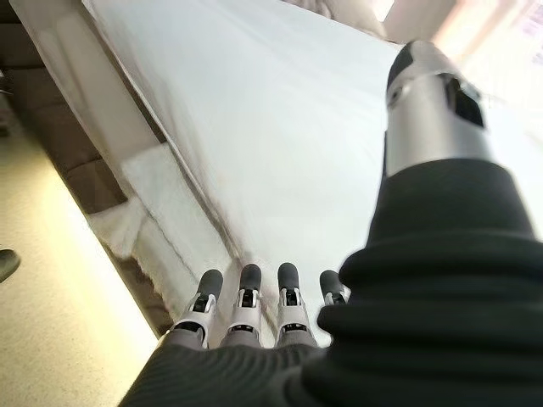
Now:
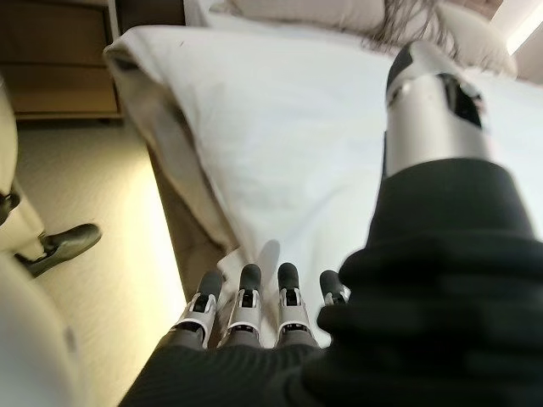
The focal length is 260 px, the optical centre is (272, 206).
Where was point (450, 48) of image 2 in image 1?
[328, 18]
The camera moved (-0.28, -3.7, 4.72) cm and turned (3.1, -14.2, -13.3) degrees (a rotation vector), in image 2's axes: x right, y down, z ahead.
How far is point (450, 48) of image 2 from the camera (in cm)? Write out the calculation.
Match in image 1: (328, 18)
Lens distortion: small
Without the rotation = (328, 18) rotated by (-3.1, 14.2, 13.3) degrees = (442, 46)
Parallax in x = 442 − 450 = -8 px, too small to triangulate
Estimated depth ≈ 117.7 cm
